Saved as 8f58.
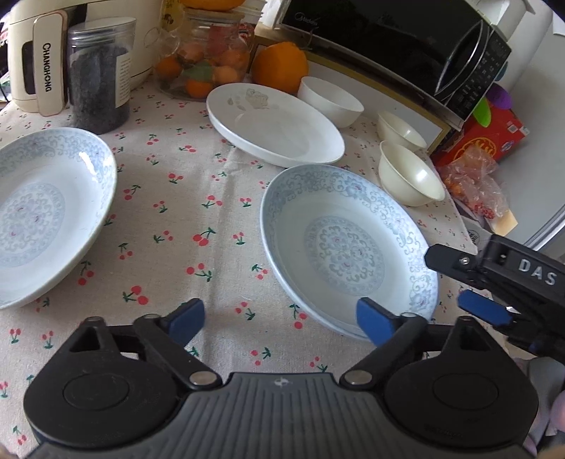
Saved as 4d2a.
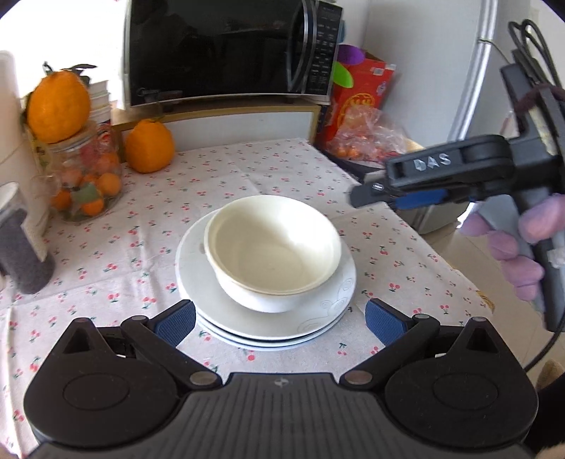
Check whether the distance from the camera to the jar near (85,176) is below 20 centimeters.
no
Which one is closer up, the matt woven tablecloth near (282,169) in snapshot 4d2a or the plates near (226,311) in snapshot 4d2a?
The plates sits closer.
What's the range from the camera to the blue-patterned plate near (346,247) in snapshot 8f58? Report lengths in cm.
Its depth is about 22.5 centimeters.
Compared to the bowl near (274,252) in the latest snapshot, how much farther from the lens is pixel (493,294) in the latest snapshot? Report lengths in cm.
Around 49.0 centimeters, I think.
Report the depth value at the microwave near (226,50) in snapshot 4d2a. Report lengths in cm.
The microwave near (226,50) in snapshot 4d2a sits about 38.8 centimeters away.
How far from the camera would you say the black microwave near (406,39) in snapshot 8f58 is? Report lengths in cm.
It's roughly 32.8 centimeters from the lens.
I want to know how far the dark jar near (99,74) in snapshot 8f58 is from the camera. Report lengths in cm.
I'd estimate 16.5 centimeters.
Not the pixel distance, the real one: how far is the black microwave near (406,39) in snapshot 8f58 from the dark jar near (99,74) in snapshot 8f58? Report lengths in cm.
Close to 47.8 centimeters.
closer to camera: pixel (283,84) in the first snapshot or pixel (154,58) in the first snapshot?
Pixel (154,58) in the first snapshot is closer to the camera.
